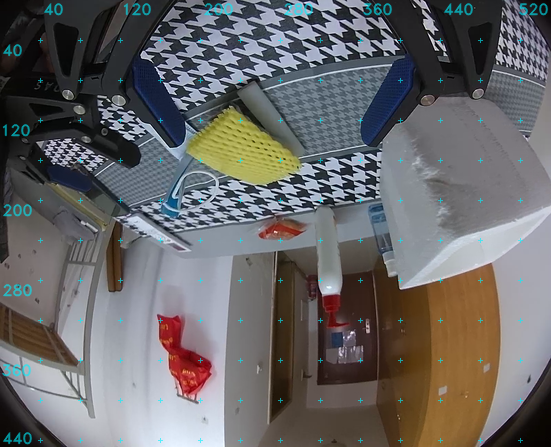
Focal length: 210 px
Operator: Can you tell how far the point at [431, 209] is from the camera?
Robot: Approximately 12.5 cm.
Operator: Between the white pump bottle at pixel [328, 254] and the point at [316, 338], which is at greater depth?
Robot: The point at [316, 338].
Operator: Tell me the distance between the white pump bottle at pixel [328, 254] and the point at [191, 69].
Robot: Approximately 30.1 cm.
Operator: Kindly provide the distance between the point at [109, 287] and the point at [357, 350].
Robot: Approximately 370.4 cm.
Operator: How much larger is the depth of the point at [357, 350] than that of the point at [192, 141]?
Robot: Approximately 259.2 cm.
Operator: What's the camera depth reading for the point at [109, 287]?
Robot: Approximately 165.8 cm.
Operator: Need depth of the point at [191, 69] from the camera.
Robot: Approximately 16.2 cm.
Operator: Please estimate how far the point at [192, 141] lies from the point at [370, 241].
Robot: Approximately 251.1 cm.
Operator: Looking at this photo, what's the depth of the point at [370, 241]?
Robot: Approximately 231.8 cm.
